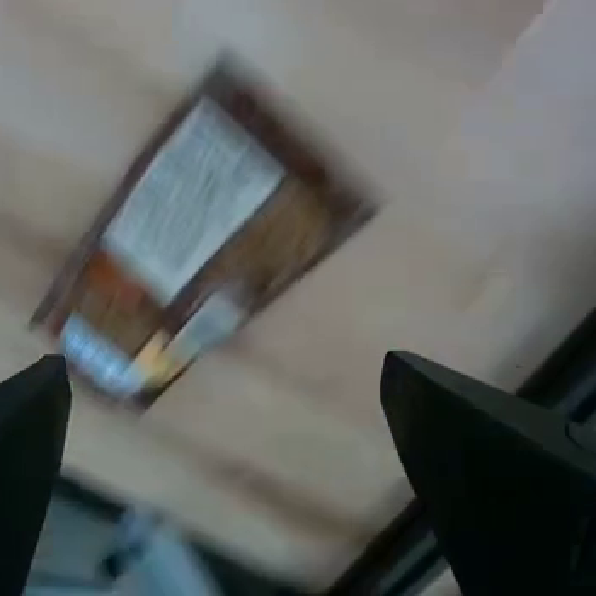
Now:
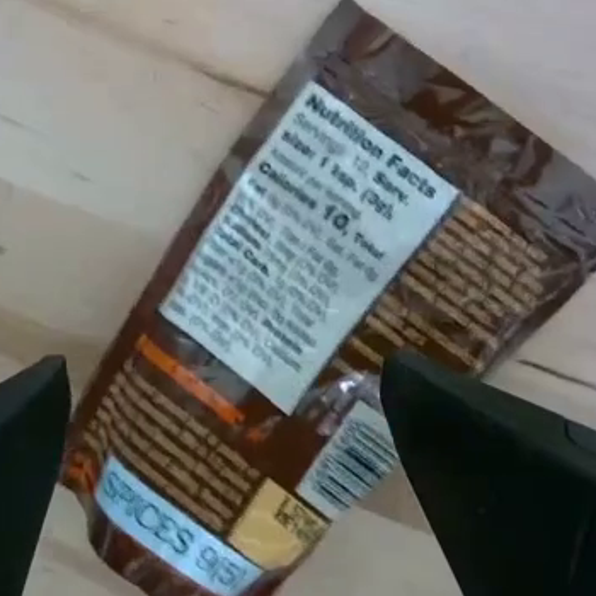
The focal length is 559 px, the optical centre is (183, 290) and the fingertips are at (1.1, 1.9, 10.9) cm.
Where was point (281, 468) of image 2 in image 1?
[168, 323]
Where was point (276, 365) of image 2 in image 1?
[170, 268]
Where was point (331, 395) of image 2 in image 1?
[194, 293]
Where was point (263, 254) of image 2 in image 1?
[164, 205]
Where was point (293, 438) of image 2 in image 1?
[175, 309]
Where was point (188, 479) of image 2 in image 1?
[114, 329]
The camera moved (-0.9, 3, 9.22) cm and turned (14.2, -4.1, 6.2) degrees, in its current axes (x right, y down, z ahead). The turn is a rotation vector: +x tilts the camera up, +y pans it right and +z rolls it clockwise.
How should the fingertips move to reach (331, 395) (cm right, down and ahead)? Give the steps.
Match in image 1: (194, 293)
Lens distortion: small
Without the rotation = (194, 293) rotated by (-14.2, 4.1, -6.2) degrees = (243, 431)
Parallax in x = 243 - 331 = -88 px
Pixels from centre = 243 - 183 = 60 px
Depth = (focal length * move right - pixels from centre * move ahead) / parallax = (559 * (-0.9) - 60 * 9.22) / (-88) = (-503.1 - 553.2) / (-88) = -1056.3 / (-88) = 12.0 cm
Right of the camera = (x - centre x) * depth / focal length = (331 - 183) * 12.0 / 559 = 3.2 cm
Down from the camera = (y - centre y) * depth / focal length = (395 - 290) * 12.0 / 559 = 2.3 cm
Offset = (right, down, depth) - fingertips = (3.2, 2.3, 12.0) - (1.1, 1.9, 10.9) = (2.1, 0.4, 1.1) cm
Between the fingers? maybe
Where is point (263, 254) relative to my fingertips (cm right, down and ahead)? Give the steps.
Match in image 1: (164, 205)
Lens distortion: small
Without the rotation = (164, 205) rotated by (-14.2, 4.1, -6.2) degrees = (203, 345)
Parallax in y = 345 - 254 = 91 px
Pixels from centre = 345 - 290 = 55 px
Depth = (focal length * move down - pixels from centre * move ahead) / parallax = (559 * 3 - 55 * 9.22) / 91 = (1677 - 507.1) / 91 = 1169.9 / 91 = 12.9 cm
Right of the camera = (x - centre x) * depth / focal length = (263 - 183) * 12.9 / 559 = 1.8 cm
Down from the camera = (y - centre y) * depth / focal length = (254 - 290) * 12.9 / 559 = -0.8 cm
Offset = (right, down, depth) - fingertips = (1.8, -0.8, 12.9) - (1.1, 1.9, 10.9) = (0.7, -2.7, 2.0) cm
Between the fingers? no
